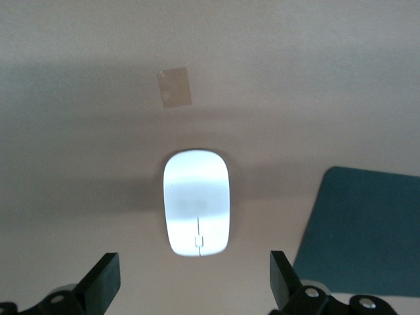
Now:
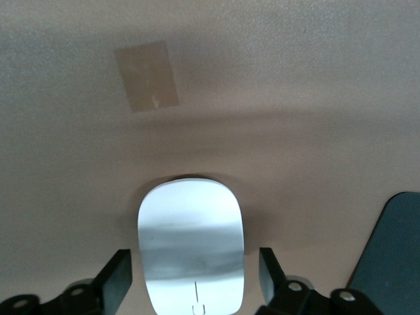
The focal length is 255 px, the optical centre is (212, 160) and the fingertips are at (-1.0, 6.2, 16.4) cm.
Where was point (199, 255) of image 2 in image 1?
[201, 201]
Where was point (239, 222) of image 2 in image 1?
[227, 180]
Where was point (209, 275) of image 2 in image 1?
[207, 213]
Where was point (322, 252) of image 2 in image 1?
[284, 207]
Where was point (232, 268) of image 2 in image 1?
[222, 210]
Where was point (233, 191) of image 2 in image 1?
[224, 160]
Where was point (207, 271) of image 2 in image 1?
[206, 210]
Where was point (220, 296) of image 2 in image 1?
[214, 232]
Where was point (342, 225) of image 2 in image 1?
[297, 188]
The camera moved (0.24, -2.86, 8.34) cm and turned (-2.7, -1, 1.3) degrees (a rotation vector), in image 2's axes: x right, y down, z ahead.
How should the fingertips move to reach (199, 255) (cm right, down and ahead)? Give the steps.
Same point in image 1: (201, 201)
Lens distortion: small
Corrected for the turn = (201, 201) rotated by (2.7, 1, -1.3) degrees = (206, 189)
Parallax in y = 189 - 255 = -66 px
Pixels from centre = 189 - 160 = 29 px
Depth = (focal length * move down - pixels from centre * move ahead) / parallax = (255 * (-2.86) - 29 * 8.34) / (-66) = (-729.3 - 241.86) / (-66) = -971.16 / (-66) = 14.7 cm
Right of the camera = (x - centre x) * depth / focal length = (199 - 212) * 14.7 / 255 = -0.7 cm
Down from the camera = (y - centre y) * depth / focal length = (255 - 160) * 14.7 / 255 = 5.5 cm
Offset = (right, down, depth) - fingertips = (-0.7, 5.5, 14.7) - (-1.0, 6.2, 16.4) = (0.3, -0.7, -1.7) cm
Is that point where the fingertips would close? yes
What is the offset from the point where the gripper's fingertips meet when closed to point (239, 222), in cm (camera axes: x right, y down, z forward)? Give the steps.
Same point in image 1: (227, 180)
Lens distortion: small
Corrected for the turn = (227, 180) rotated by (2.7, 1, -1.3) degrees = (232, 168)
Parallax in y = 168 - 222 = -54 px
Pixels from centre = 168 - 160 = 8 px
Depth = (focal length * move down - pixels from centre * move ahead) / parallax = (255 * (-2.86) - 8 * 8.34) / (-54) = (-729.3 - 66.72) / (-54) = -796.02 / (-54) = 14.7 cm
Right of the camera = (x - centre x) * depth / focal length = (239 - 212) * 14.7 / 255 = 1.6 cm
Down from the camera = (y - centre y) * depth / focal length = (222 - 160) * 14.7 / 255 = 3.6 cm
Offset = (right, down, depth) - fingertips = (1.6, 3.6, 14.7) - (-1.0, 6.2, 16.4) = (2.6, -2.6, -1.7) cm
Is that point where the fingertips would close? no
